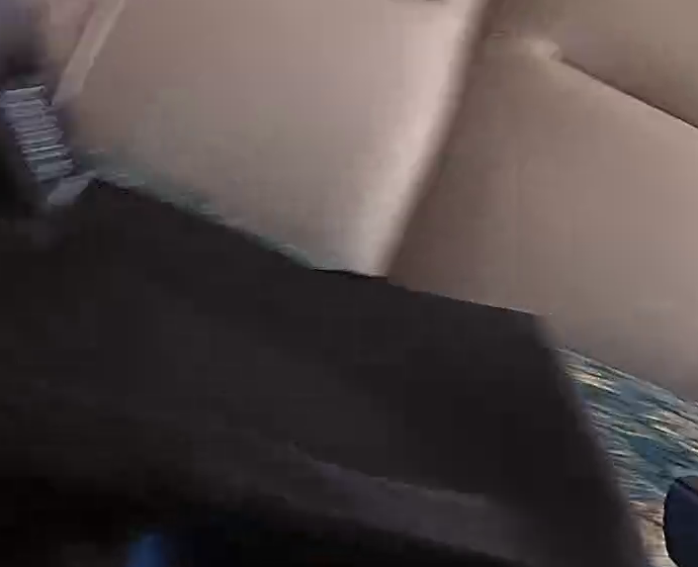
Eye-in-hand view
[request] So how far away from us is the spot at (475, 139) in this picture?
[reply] 612 mm.
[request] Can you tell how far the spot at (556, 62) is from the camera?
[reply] 644 mm.
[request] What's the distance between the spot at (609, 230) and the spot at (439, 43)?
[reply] 217 mm.
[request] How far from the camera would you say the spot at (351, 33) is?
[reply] 595 mm.
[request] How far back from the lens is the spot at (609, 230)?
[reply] 599 mm.
